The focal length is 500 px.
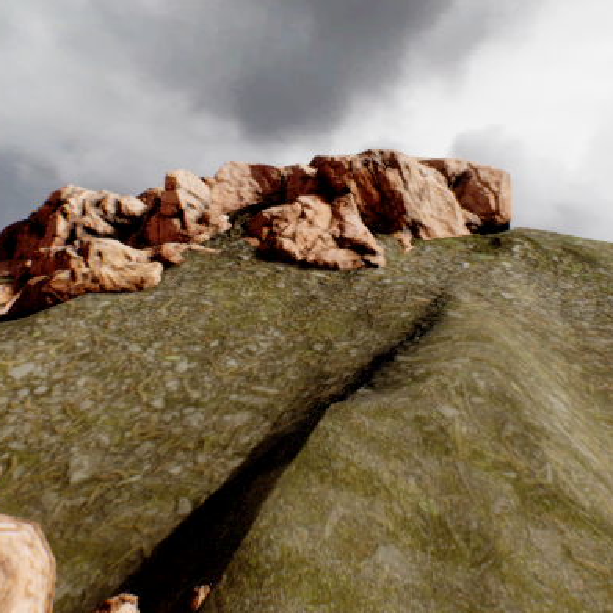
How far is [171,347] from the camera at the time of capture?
112 feet

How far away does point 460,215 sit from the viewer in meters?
58.5

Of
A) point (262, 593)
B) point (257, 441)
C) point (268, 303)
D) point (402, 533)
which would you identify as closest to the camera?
point (262, 593)

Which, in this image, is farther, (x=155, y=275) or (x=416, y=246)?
(x=416, y=246)

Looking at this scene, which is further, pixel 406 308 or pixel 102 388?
pixel 406 308

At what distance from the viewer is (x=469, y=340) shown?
25644mm

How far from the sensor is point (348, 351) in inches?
1238

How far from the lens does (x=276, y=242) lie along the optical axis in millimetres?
48932

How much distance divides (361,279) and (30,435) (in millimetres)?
27947

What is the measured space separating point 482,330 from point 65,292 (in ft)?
101

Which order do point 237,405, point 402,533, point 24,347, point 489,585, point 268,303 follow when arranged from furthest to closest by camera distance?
point 268,303, point 24,347, point 237,405, point 402,533, point 489,585

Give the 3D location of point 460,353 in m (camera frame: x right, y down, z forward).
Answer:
(7.35, 2.12, 24.07)

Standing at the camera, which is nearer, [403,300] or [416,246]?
[403,300]

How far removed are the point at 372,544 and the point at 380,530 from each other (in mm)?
502

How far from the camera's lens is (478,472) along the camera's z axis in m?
16.2

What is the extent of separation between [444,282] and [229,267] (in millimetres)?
19594

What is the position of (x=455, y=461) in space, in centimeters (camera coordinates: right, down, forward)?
(474, 478, 1646)

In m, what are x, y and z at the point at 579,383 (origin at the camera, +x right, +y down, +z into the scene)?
(15.69, 4.27, 28.93)

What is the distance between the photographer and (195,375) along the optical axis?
31.1 meters

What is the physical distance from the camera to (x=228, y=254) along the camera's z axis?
49.5m

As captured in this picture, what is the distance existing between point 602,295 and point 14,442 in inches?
1813

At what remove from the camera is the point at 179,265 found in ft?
155

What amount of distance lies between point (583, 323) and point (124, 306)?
3556 centimetres
